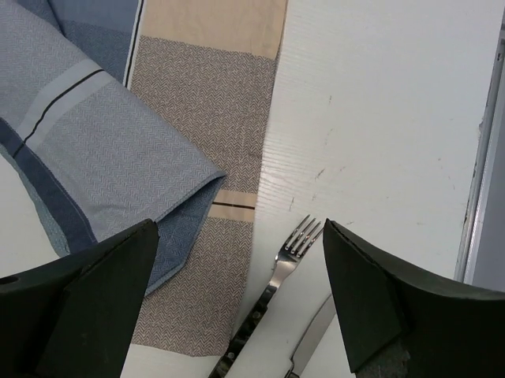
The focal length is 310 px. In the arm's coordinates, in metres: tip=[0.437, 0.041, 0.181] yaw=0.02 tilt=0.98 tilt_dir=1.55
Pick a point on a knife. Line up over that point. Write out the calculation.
Knife: at (314, 332)
Going straight down, the gripper lands at: (236, 225)
Offset right in the image ≈ 0.080 m
Offset up in the image ≈ -0.108 m
Image right, in the arm's axes = (cos(yaw), sin(yaw)) = (cos(0.02), sin(0.02)) = (1.000, 0.020)
Image up, in the arm's axes = (-sin(yaw), cos(yaw)) = (-0.020, 1.000)
Move = offset right × image right + offset up × image up = 0.080 × (1.000, 0.020) + (-0.108) × (-0.020, 1.000) = (0.082, -0.106) m
Target = tip + move = (0.437, 0.041) + (0.082, -0.106) = (0.519, -0.065) m
Distance to move = √(0.082² + (-0.106)²) = 0.134 m
Lined up before the move (within 0.02 m)? 0.134 ≥ 0.02, so no
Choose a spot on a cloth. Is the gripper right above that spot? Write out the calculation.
Cloth: at (106, 164)
Going straight down, the gripper lands at: (236, 225)
Offset right in the image ≈ -0.118 m
Offset up in the image ≈ 0.053 m
Image right, in the arm's axes = (cos(yaw), sin(yaw)) = (cos(0.02), sin(0.02)) = (1.000, 0.020)
Image up, in the arm's axes = (-sin(yaw), cos(yaw)) = (-0.020, 1.000)
Move = offset right × image right + offset up × image up = -0.118 × (1.000, 0.020) + 0.053 × (-0.020, 1.000) = (-0.119, 0.051) m
Target = tip + move = (0.437, 0.041) + (-0.119, 0.051) = (0.318, 0.092) m
Distance to move = √((-0.119)² + 0.051²) = 0.129 m
Lined up (within 0.02 m)? 0.129 ≥ 0.02, so no
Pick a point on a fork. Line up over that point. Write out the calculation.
Fork: at (297, 244)
Going straight down, the gripper lands at: (236, 225)
Offset right in the image ≈ 0.062 m
Offset up in the image ≈ -0.019 m
Image right, in the arm's axes = (cos(yaw), sin(yaw)) = (cos(0.02), sin(0.02)) = (1.000, 0.020)
Image up, in the arm's axes = (-sin(yaw), cos(yaw)) = (-0.020, 1.000)
Move = offset right × image right + offset up × image up = 0.062 × (1.000, 0.020) + (-0.019) × (-0.020, 1.000) = (0.062, -0.018) m
Target = tip + move = (0.437, 0.041) + (0.062, -0.018) = (0.499, 0.023) m
Distance to move = √(0.062² + (-0.018)²) = 0.065 m
Lined up before the move (within 0.02 m)? 0.065 ≥ 0.02, so no
